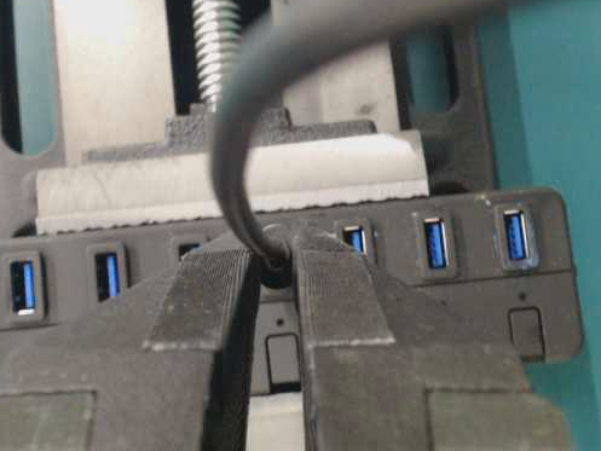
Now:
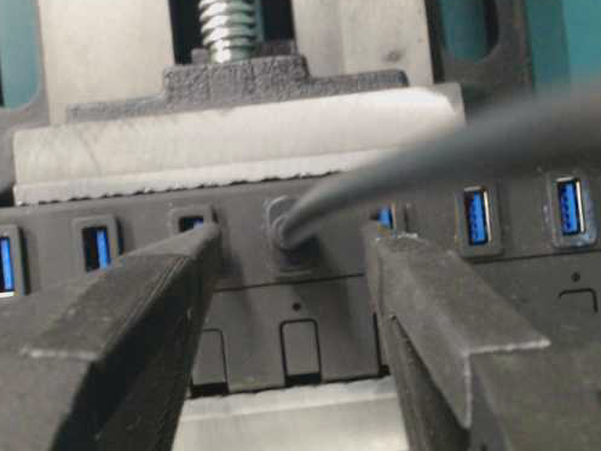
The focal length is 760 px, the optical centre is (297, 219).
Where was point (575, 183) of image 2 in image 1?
[519, 215]
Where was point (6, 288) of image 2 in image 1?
[27, 306]
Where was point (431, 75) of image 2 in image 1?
[397, 124]
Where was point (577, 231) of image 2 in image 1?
[523, 257]
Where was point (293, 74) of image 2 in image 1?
[277, 123]
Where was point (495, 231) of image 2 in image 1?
[451, 257]
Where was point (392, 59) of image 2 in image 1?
[364, 112]
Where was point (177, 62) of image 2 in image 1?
[177, 113]
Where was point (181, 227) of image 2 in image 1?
[181, 253]
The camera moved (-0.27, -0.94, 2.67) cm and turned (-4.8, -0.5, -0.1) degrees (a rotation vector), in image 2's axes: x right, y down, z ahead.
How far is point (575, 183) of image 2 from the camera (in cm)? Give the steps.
Same point in image 1: (519, 215)
Lens distortion: small
Corrected for the turn = (519, 215) rotated by (4.8, 0.5, 0.1) degrees = (527, 151)
Parallax in x = 527 − 575 = -48 px
Pixels from centre = 527 − 297 = 230 px
Depth = (focal length × move right − pixels from centre × move ahead) / parallax = (760 × (-0.27) − 230 × 2.67) / (-48) = (-205.2 − 614.1) / (-48) = -819.3 / (-48) = 17.1 cm
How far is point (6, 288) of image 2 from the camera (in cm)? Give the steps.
Same point in image 1: (27, 306)
Lens distortion: small
Corrected for the turn = (27, 306) rotated by (4.8, 0.5, 0.1) degrees = (36, 241)
Parallax in y = 241 − 288 = -47 px
Pixels from centre = 241 − 219 = 22 px
Depth = (focal length × move down − pixels from centre × move ahead) / parallax = (760 × (-0.94) − 22 × 2.67) / (-47) = (-714.4 − 58.74) / (-47) = -773.14 / (-47) = 16.4 cm
